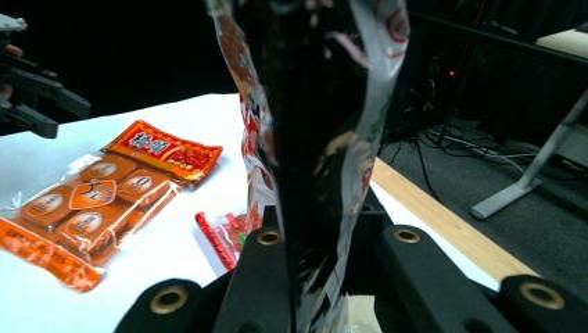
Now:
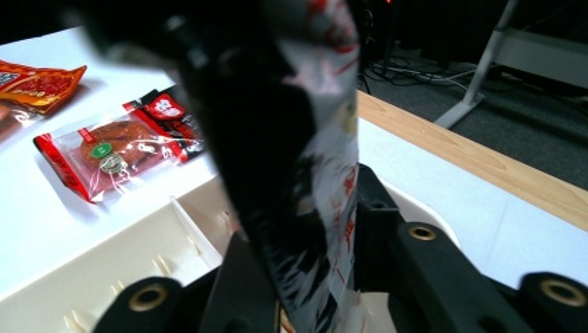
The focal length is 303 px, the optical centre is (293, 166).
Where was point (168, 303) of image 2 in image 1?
on the gripper
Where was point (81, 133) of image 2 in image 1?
[228, 218]
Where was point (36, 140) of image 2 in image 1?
[196, 217]
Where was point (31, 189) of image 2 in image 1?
[191, 258]
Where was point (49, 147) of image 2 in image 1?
[205, 225]
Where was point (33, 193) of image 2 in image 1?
[193, 262]
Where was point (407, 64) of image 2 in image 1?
[462, 134]
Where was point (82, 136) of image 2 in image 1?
[229, 221]
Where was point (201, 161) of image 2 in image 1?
hidden
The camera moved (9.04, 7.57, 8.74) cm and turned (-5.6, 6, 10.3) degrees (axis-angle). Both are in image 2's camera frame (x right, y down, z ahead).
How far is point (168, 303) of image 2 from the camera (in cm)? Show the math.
Match in image 1: it moves with the camera, so can't triangulate
Depth by eye ≈ 5.7 cm
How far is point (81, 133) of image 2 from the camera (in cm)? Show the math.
Match in image 1: (228, 218)
Lens distortion: small
With the camera's turn undone = (228, 218) rotated by (5.6, -6, -10.3) degrees = (203, 203)
Parallax in x = 203 − 81 = 122 px
Pixels from centre = 203 − 293 = -90 px
Depth = (focal length × move right − pixels from centre × move ahead) ÷ parallax = (303 × 9.04 − (-90) × 8.74) ÷ 122 = (2739.12 − (-786.6)) ÷ 122 = 3525.72 ÷ 122 = 28.9 cm
